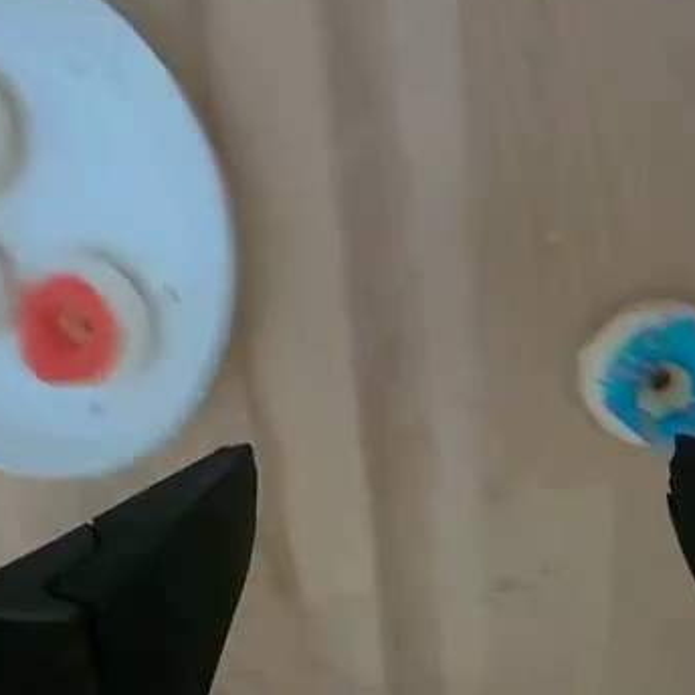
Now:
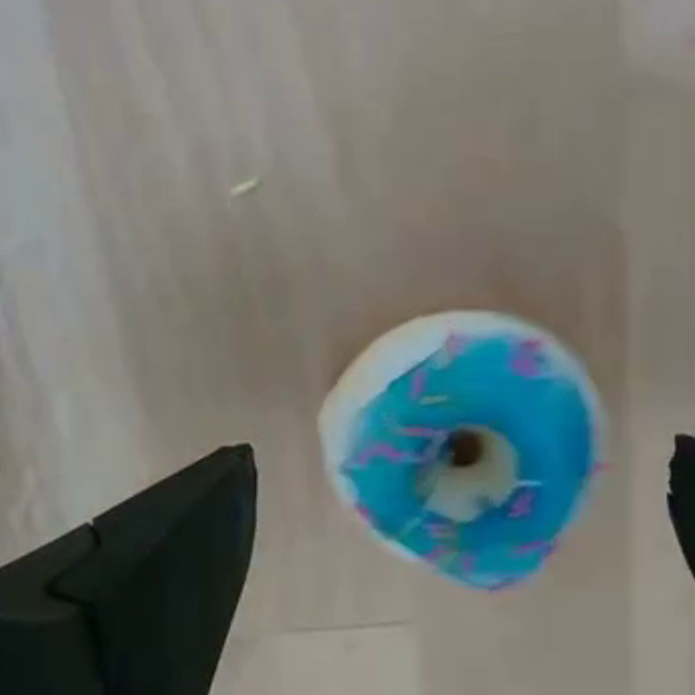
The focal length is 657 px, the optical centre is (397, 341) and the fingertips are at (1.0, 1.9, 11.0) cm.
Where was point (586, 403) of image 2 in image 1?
out of view
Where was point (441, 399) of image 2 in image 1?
[656, 343]
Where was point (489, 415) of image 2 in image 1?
[681, 358]
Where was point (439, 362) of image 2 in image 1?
[658, 324]
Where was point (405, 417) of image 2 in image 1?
[637, 354]
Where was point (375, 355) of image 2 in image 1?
[619, 320]
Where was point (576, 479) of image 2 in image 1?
out of view
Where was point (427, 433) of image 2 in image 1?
[647, 365]
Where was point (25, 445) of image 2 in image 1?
[409, 367]
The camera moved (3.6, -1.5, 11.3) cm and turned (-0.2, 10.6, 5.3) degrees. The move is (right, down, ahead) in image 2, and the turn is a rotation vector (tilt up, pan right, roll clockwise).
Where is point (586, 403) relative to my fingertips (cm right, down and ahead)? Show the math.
In image 1: out of view, so can't triangulate
Depth ~ 11.3 cm
Right of the camera = (x - centre x) * depth / focal length = (586 - 397) * 11.3 / 657 = 3.3 cm
Down from the camera = (y - centre y) * depth / focal length = (403 - 341) * 11.3 / 657 = 1.1 cm
Offset = (right, down, depth) - fingertips = (3.3, 1.1, 11.3) - (1.0, 1.9, 11.0) = (2.3, -0.8, 0.3) cm
Is that point where the fingertips would close? maybe
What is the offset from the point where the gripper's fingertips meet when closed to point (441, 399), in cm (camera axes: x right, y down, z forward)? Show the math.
In image 1: (656, 343)
Lens distortion: small
Corrected for the turn = (656, 343) rotated by (0.2, -10.6, -5.3) degrees = (523, 323)
Parallax in x = 523 - 441 = 82 px
Pixels from centre = 523 - 397 = 126 px
Depth = (focal length * move right - pixels from centre * move ahead) / parallax = (657 * 3.6 - 126 * 11.3) / 82 = (2365.2 - 1423.8) / 82 = 941.4 / 82 = 11.5 cm
Right of the camera = (x - centre x) * depth / focal length = (441 - 397) * 11.5 / 657 = 0.8 cm
Down from the camera = (y - centre y) * depth / focal length = (399 - 341) * 11.5 / 657 = 1.0 cm
Offset = (right, down, depth) - fingertips = (0.8, 1.0, 11.5) - (1.0, 1.9, 11.0) = (-0.2, -0.9, 0.5) cm
Is that point where the fingertips would close? maybe
